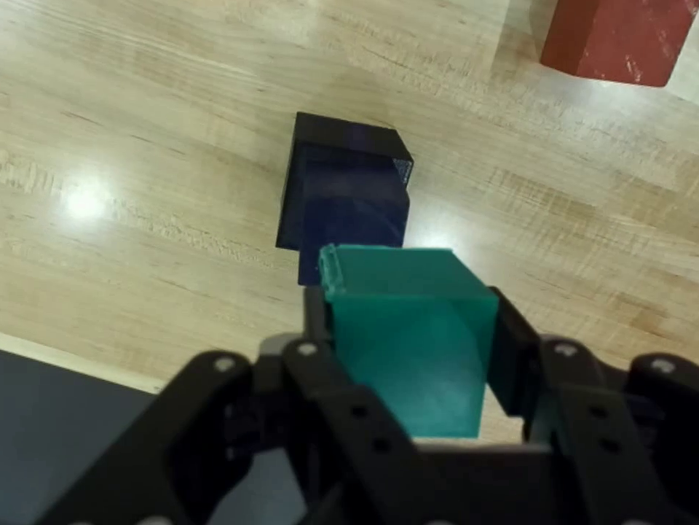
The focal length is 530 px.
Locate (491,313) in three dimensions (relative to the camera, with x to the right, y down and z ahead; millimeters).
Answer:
(39, 14, 153)

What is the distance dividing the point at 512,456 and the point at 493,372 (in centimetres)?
6.0

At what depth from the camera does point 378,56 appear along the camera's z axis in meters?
0.330

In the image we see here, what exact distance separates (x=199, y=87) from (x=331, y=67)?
0.085m

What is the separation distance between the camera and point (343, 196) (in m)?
0.248

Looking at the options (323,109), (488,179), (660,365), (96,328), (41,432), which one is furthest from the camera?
(41,432)

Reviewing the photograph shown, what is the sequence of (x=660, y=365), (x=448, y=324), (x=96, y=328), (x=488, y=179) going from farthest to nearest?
(x=96, y=328) > (x=488, y=179) > (x=448, y=324) > (x=660, y=365)

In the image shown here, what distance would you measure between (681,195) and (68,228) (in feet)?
1.411

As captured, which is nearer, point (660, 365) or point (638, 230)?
point (660, 365)

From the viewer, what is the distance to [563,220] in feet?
1.272

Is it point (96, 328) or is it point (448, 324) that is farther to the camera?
point (96, 328)

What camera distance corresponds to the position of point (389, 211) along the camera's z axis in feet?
0.822

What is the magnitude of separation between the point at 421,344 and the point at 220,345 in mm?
305

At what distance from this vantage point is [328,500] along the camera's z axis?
8.4 cm

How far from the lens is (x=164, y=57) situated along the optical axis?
32.5 cm

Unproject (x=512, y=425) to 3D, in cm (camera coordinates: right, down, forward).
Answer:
(14.0, 14.1, 47.5)

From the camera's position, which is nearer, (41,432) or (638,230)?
(638,230)

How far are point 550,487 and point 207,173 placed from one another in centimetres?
31.7

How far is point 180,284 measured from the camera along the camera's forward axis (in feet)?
1.316

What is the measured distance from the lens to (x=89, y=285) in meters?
0.398

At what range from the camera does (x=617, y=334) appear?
0.436m

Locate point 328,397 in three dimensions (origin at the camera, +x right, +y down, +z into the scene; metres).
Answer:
(-0.004, 0.025, 0.098)

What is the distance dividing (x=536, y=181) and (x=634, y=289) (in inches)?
4.81
